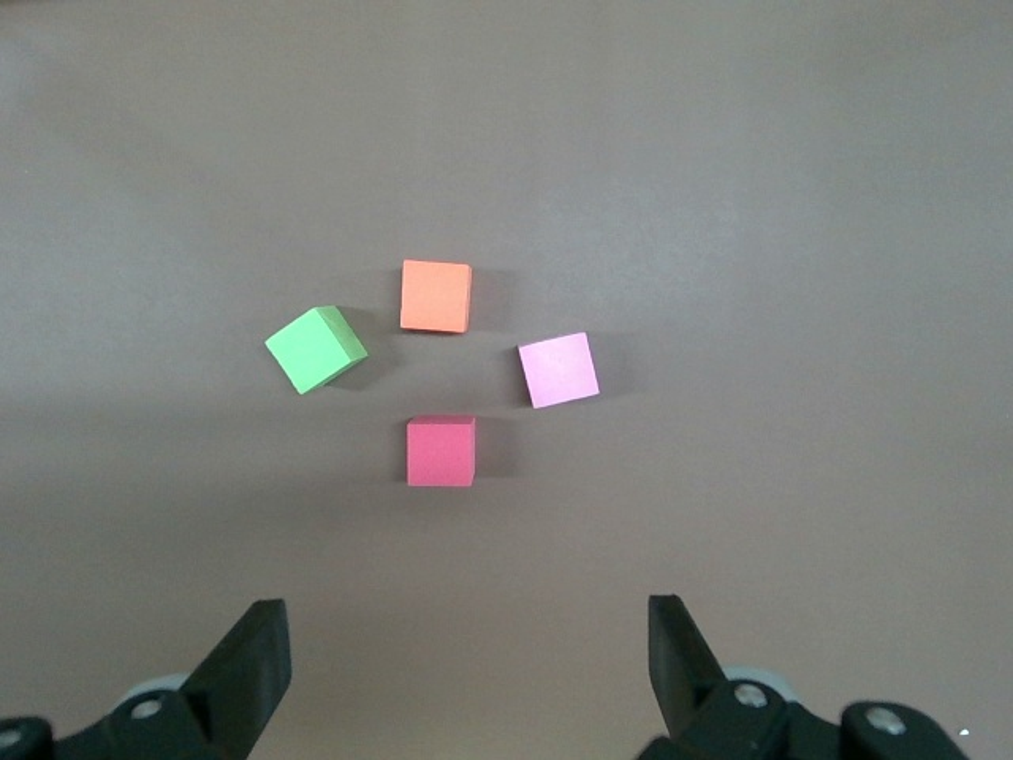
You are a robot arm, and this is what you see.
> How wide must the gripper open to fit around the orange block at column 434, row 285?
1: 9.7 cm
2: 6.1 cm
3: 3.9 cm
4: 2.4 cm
2
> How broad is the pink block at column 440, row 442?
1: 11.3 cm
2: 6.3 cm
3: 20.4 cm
2
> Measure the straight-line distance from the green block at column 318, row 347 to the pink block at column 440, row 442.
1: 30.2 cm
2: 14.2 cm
2
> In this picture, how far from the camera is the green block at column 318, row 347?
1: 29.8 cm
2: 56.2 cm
2
